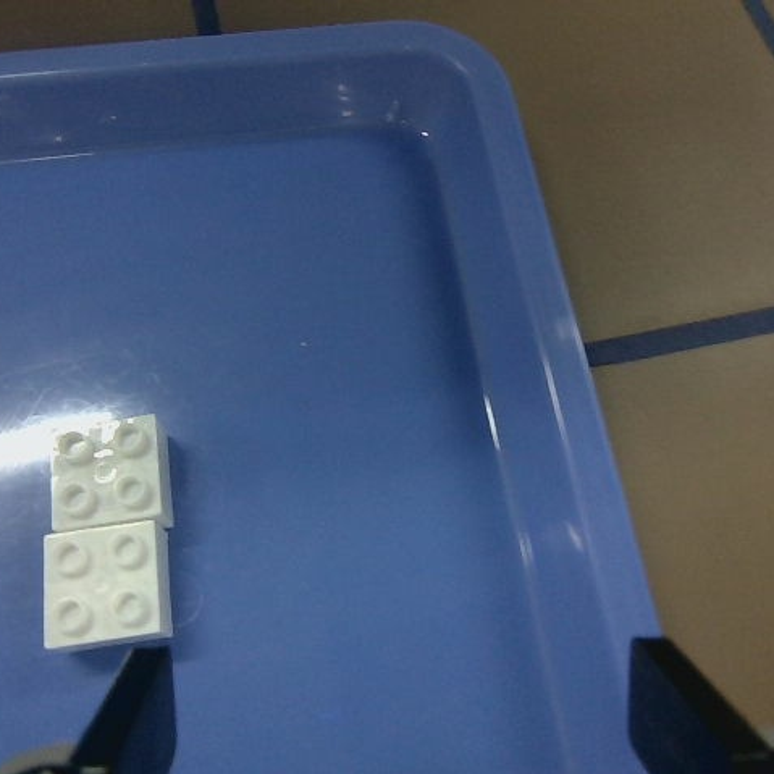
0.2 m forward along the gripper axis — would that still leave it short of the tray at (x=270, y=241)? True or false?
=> false
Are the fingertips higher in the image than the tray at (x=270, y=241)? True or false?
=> false
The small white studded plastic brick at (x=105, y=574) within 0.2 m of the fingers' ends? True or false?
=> true
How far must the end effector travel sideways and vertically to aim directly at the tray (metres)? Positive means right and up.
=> -0.038, 0.098
